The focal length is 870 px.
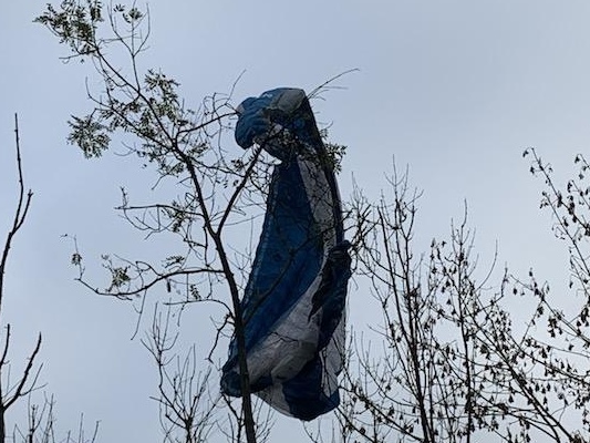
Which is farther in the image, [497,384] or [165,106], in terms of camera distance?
[497,384]

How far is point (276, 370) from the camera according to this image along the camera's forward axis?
565 cm

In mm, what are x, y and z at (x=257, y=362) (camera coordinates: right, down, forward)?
(-243, 910, 5582)

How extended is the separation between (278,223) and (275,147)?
62 centimetres

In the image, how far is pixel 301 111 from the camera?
230 inches

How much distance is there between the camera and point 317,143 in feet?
19.4

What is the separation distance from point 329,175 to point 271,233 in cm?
57

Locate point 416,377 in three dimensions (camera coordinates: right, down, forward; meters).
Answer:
(0.95, 1.21, 6.82)

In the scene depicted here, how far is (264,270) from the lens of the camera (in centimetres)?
597

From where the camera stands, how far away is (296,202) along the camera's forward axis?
6.12m

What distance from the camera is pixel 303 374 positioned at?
5.86 metres

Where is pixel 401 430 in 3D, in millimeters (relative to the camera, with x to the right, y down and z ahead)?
(815, 1604, 6724)

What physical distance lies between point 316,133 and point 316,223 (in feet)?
2.02

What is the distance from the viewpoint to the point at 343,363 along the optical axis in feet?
20.5

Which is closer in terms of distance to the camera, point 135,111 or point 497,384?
point 135,111

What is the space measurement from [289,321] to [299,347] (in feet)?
0.60

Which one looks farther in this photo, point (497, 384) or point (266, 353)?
point (497, 384)

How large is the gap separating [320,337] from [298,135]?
138cm

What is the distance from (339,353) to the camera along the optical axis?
20.4 ft

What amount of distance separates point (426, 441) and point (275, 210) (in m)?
2.09

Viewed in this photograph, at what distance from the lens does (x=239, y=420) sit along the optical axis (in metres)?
9.00
